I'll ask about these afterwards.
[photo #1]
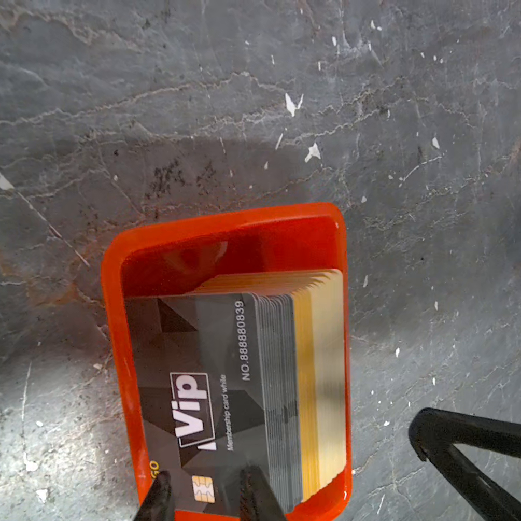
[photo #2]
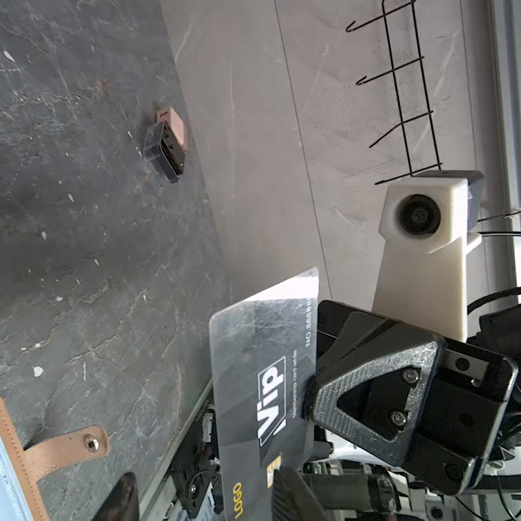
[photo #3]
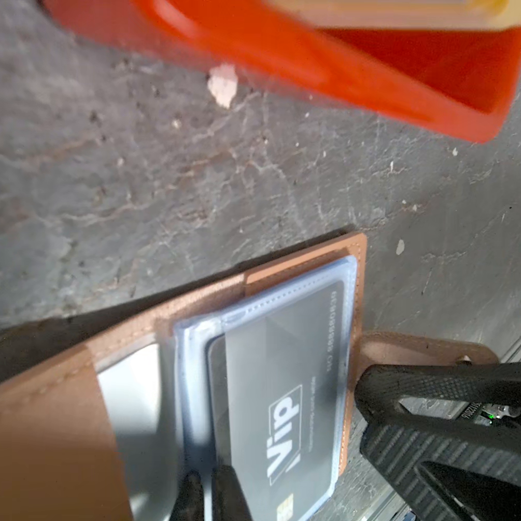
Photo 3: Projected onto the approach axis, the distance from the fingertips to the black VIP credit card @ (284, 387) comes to 2 cm.
